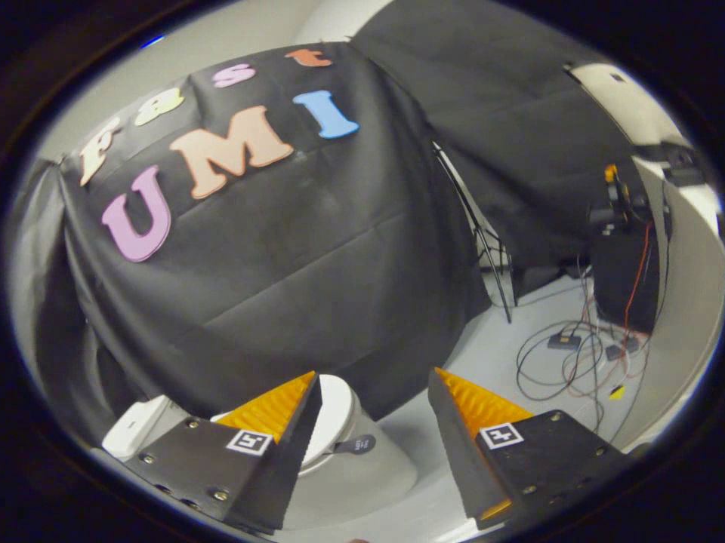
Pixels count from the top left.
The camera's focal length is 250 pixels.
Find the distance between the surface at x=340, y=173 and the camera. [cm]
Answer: About 76.5 cm
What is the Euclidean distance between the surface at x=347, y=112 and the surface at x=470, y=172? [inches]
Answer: About 21.7 in
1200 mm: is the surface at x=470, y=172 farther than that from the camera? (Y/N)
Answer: N
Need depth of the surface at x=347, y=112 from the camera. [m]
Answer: About 0.761 m
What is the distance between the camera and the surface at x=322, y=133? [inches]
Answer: About 28.9 in
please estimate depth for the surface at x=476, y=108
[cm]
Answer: About 64.3 cm
